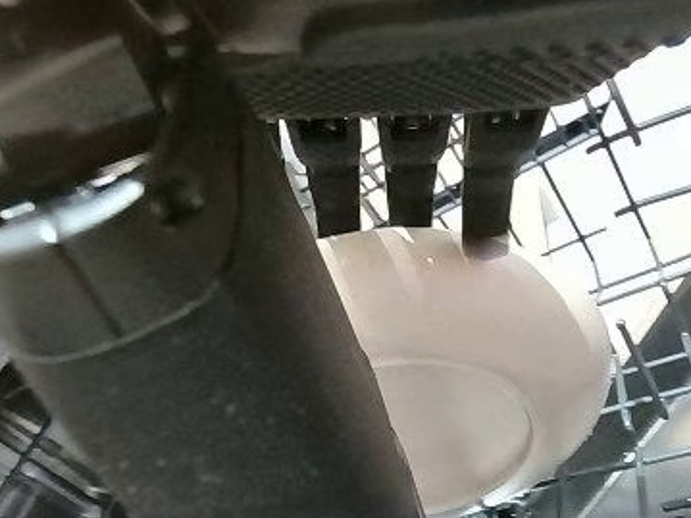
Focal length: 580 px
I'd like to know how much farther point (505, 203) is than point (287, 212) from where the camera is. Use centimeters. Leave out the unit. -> 7.7
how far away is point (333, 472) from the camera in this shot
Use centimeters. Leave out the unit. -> 7.3
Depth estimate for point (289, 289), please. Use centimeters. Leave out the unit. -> 6.6
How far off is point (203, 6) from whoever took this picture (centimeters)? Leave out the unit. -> 5.6
